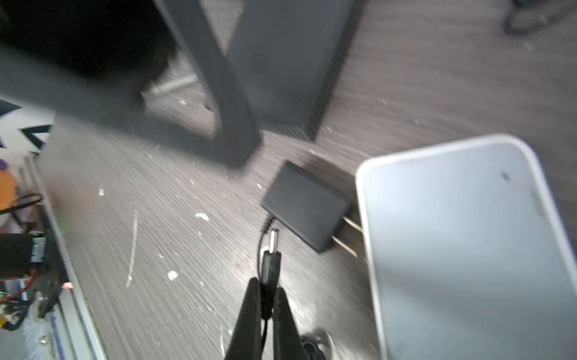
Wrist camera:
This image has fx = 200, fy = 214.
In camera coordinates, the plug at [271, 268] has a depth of 8.4 cm.
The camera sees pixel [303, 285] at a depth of 13.5 cm.
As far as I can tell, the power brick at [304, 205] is 12.0 cm from the camera.
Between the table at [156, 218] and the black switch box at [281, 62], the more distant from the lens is the table.
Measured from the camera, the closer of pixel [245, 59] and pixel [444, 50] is pixel [444, 50].
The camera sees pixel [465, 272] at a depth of 8.4 cm.
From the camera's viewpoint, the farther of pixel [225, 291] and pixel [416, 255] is pixel [225, 291].
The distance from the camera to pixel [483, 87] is 11.2 cm.
